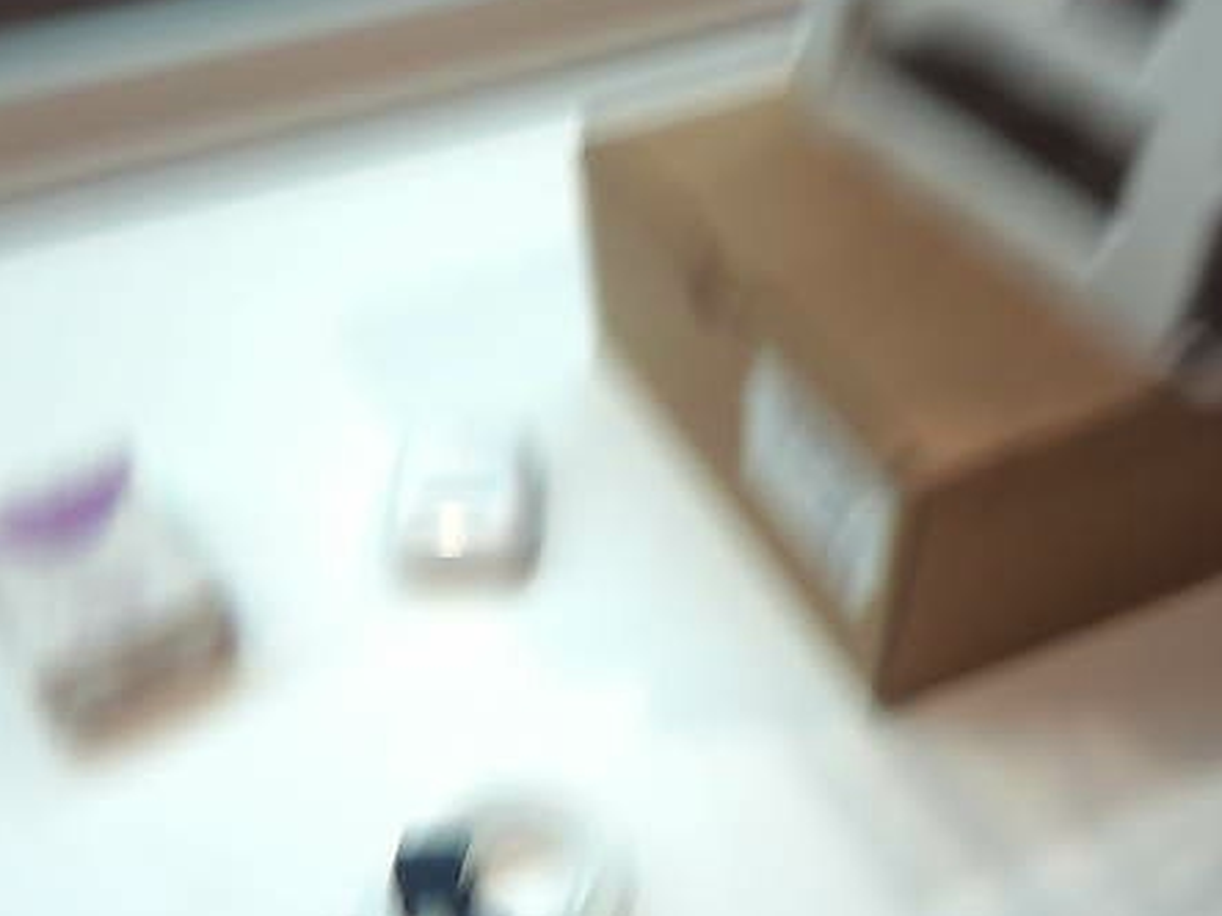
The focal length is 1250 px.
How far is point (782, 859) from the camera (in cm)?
29.7
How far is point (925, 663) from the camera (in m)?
0.315
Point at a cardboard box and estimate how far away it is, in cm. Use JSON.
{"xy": [977, 484], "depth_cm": 27.3}
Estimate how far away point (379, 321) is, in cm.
45.3
